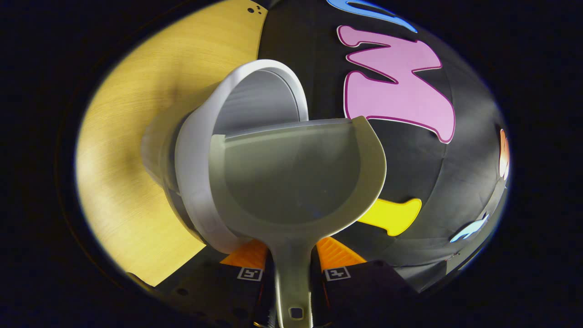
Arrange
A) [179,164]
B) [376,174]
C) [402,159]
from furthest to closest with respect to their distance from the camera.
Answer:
[402,159]
[376,174]
[179,164]

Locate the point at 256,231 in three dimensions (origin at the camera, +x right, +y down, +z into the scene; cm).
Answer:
(-3.4, 6.8, 12.4)

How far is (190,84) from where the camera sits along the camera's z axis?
18.1 centimetres

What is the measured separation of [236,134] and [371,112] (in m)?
0.28

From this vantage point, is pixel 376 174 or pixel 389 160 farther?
pixel 389 160

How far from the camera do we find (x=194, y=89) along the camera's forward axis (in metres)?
0.20

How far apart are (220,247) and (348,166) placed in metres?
0.16

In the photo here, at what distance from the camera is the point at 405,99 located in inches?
8.41

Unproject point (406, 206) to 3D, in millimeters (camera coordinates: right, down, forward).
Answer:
(305, 116, 289)

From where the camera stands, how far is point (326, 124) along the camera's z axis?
0.17 metres

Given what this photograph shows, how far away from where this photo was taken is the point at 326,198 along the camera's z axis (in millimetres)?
154

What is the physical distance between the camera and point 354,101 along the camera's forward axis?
0.921ft

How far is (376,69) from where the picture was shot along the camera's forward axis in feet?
0.71

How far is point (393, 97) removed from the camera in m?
0.23

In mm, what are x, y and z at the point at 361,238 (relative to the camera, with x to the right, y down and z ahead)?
(226, 263, 385)

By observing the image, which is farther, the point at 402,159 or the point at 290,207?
the point at 402,159

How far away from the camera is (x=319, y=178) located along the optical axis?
0.525 ft

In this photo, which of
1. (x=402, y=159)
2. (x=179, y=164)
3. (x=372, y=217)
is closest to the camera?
(x=179, y=164)

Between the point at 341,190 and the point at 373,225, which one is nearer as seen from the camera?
the point at 341,190

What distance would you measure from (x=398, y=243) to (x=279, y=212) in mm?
469

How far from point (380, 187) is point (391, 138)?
0.23 m

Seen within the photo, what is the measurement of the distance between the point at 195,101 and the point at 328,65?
0.31 meters

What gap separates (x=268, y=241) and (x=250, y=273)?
4.9 centimetres
